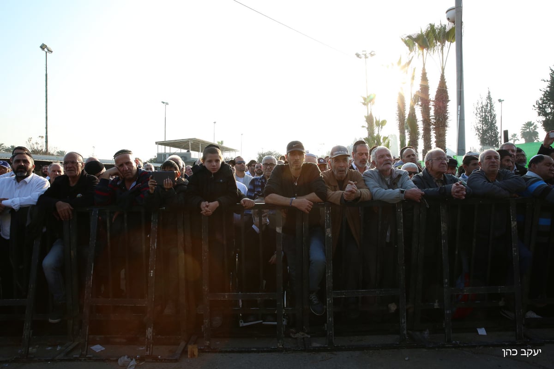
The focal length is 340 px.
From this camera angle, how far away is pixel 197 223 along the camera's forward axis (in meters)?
3.96

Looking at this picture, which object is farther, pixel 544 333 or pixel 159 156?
pixel 159 156

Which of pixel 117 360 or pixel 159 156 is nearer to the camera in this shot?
pixel 117 360

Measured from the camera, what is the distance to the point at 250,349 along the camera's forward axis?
3.61 m

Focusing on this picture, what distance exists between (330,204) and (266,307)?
1449 millimetres

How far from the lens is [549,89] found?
39531mm

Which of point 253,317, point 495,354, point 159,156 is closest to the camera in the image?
point 495,354

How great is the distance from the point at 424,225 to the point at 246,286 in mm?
2135

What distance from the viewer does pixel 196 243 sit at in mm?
3980

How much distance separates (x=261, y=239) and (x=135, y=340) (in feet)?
5.97

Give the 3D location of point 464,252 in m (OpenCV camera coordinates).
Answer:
(2.20, 0.80, 4.04)

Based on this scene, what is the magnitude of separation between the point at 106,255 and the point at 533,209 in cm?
492

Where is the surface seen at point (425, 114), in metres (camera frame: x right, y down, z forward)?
(9.27, -4.39, 21.45)

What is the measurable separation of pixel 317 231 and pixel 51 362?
10.1 feet

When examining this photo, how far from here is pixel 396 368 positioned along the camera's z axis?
3.28m

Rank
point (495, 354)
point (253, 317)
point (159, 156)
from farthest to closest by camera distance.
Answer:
point (159, 156), point (253, 317), point (495, 354)

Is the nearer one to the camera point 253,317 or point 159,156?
point 253,317

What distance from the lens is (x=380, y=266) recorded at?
3.96 meters

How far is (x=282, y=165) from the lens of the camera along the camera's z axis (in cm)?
427

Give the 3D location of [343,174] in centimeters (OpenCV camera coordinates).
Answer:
(82, -12, 424)

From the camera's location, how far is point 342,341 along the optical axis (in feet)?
12.6

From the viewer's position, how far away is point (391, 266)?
401 cm

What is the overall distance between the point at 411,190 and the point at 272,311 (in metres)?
2.03
